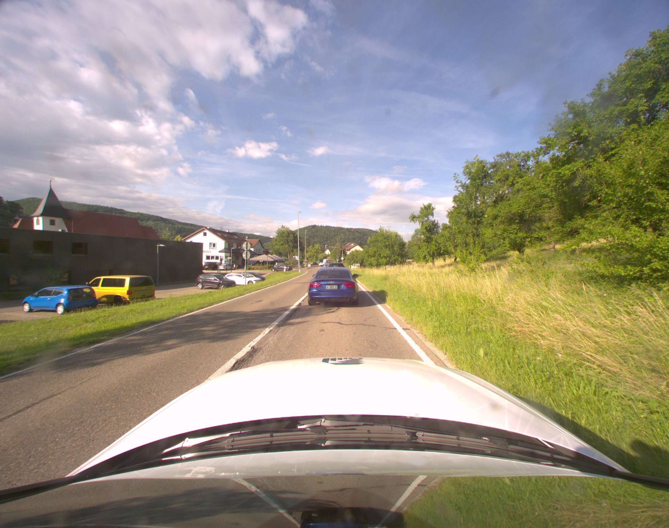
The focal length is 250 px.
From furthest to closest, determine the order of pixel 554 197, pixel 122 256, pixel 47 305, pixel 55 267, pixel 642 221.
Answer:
1. pixel 122 256
2. pixel 55 267
3. pixel 47 305
4. pixel 554 197
5. pixel 642 221

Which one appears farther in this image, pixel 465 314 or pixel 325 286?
pixel 325 286

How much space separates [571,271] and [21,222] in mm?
113101

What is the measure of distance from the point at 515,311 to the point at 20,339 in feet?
38.4

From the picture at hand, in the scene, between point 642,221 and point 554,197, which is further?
point 554,197

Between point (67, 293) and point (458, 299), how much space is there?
1980 cm

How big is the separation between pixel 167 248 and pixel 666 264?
41326 mm

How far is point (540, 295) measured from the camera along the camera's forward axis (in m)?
5.62

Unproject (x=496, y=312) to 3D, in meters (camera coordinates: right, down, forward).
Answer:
(3.52, 1.11, 5.61)

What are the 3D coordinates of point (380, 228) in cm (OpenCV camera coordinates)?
(617, -506, 3719)

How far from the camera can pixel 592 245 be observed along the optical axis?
256 inches

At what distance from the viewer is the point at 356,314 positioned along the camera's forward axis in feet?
24.8

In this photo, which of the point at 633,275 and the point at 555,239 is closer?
the point at 633,275

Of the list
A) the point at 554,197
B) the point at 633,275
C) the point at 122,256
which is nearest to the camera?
the point at 633,275

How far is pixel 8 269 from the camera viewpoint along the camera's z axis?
2000 centimetres

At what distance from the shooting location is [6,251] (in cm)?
2245

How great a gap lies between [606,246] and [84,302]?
22.5 meters

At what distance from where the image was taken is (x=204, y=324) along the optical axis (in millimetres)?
6368

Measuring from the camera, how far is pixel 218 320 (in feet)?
22.2

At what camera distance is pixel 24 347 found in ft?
17.5

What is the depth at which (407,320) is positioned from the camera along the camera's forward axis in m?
6.57

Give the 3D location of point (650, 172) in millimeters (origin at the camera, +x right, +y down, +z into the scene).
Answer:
(6338, -1812, 5094)

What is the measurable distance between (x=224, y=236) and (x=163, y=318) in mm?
65379
